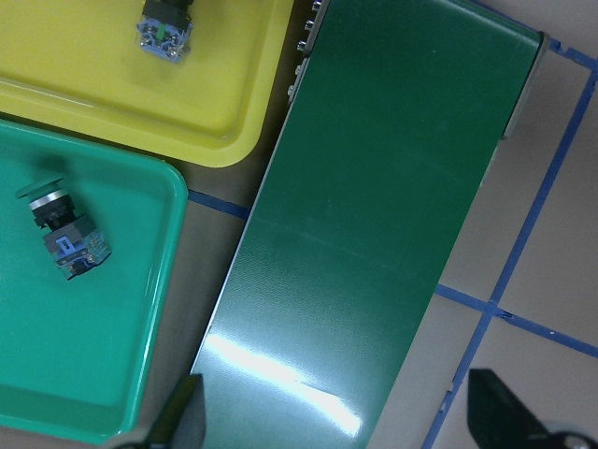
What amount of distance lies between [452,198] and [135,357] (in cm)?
29.2

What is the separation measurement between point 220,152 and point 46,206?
5.38 inches

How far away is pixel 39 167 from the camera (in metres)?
0.36

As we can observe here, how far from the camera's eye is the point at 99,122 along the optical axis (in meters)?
0.33

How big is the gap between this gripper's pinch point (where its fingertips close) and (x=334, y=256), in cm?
16.5

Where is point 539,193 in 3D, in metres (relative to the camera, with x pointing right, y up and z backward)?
(0.219, 0.029, -0.398)

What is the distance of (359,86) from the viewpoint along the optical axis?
0.999 feet

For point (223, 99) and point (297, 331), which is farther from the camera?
point (223, 99)

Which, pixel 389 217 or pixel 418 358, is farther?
pixel 418 358

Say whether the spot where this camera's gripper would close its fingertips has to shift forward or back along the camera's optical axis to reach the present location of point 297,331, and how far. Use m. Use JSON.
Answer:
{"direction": "forward", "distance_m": 0.167}

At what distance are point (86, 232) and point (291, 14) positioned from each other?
24.2 cm

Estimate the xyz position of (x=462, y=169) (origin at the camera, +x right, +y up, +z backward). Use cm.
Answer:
(11.8, 4.0, -31.7)

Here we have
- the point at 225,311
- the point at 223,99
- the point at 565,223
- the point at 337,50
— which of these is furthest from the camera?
the point at 565,223

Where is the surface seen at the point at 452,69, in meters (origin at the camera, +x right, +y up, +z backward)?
(0.107, 0.110, -0.307)

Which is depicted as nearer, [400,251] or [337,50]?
[337,50]

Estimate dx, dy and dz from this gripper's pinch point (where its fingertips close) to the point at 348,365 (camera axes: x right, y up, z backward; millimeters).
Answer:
(24, -50, -173)

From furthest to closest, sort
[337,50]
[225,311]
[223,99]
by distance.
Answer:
[223,99]
[225,311]
[337,50]

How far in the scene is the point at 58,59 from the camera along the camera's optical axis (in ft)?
1.14

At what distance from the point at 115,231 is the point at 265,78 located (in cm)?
18.1

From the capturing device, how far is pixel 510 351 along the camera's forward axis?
0.42 metres

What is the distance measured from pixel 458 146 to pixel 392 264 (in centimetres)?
9.8

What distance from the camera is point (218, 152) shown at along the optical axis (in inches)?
13.42

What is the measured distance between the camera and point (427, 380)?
417 millimetres

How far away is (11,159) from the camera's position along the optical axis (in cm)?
35.5

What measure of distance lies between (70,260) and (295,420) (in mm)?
214

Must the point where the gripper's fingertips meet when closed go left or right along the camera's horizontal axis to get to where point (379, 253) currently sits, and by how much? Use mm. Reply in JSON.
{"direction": "right", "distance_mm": 47}

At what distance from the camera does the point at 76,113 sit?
12.97 inches
